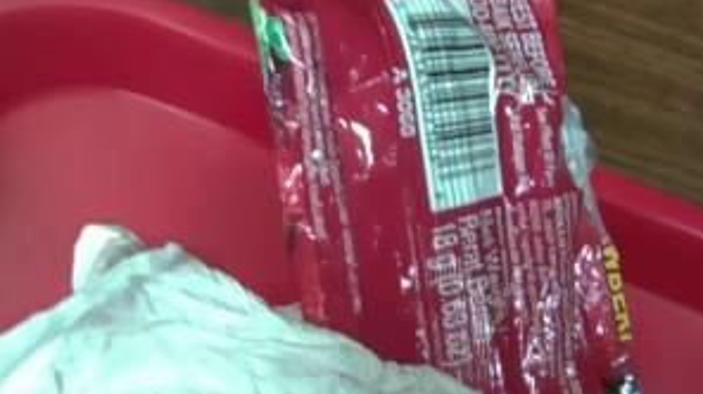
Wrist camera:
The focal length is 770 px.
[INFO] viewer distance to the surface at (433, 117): 11.9 centimetres
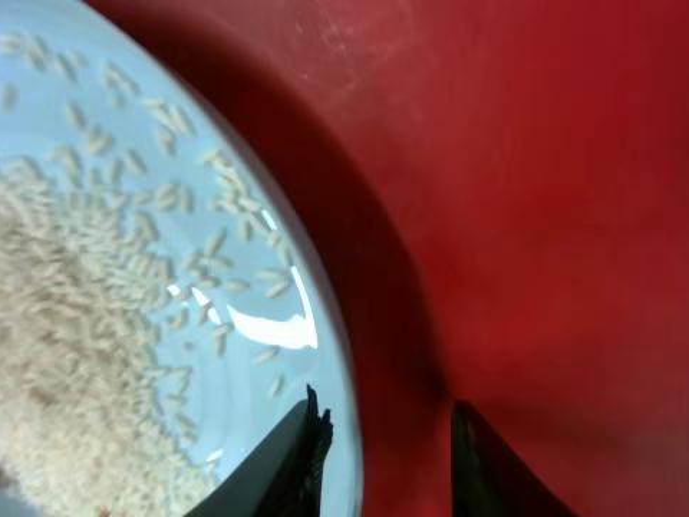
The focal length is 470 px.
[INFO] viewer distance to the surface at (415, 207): 9.2 centimetres
